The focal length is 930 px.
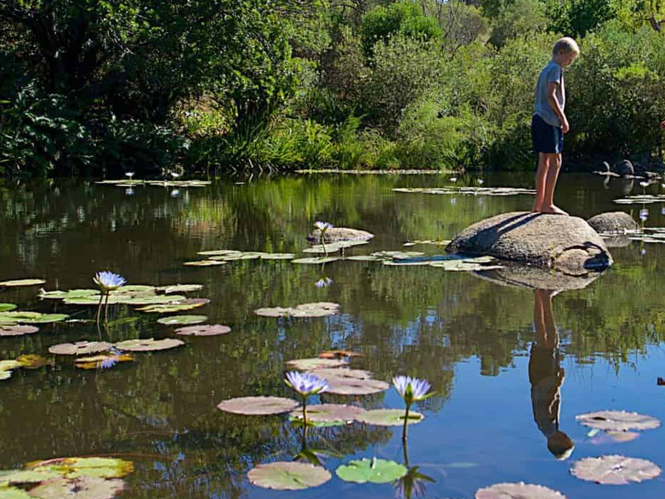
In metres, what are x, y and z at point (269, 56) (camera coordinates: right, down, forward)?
(-1.41, -4.40, 21.05)

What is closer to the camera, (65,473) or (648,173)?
(65,473)

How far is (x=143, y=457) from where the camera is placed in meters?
3.60

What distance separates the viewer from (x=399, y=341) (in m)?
5.46

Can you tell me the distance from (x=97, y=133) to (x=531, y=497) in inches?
724

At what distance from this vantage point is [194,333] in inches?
217

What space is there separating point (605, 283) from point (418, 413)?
3.88m

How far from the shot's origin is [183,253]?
28.9 ft

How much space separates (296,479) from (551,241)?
18.1 feet

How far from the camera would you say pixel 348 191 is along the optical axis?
1679cm

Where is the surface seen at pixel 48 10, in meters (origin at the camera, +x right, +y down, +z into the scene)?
(-5.77, -4.92, 19.45)

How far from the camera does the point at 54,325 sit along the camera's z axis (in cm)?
576

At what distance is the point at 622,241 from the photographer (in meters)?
10.1

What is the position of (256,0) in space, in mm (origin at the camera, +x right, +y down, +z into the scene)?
(-1654, -5502, 20391)

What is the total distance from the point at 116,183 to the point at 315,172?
5653 millimetres

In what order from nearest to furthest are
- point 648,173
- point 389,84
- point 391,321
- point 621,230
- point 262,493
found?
point 262,493 < point 391,321 < point 621,230 < point 648,173 < point 389,84

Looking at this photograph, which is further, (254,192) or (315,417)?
(254,192)

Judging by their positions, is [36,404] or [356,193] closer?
[36,404]

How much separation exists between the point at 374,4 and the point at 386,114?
16029mm

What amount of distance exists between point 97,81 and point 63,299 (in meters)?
16.3

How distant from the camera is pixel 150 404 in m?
4.26

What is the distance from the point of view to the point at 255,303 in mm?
6451

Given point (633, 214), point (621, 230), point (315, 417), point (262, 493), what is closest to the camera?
point (262, 493)
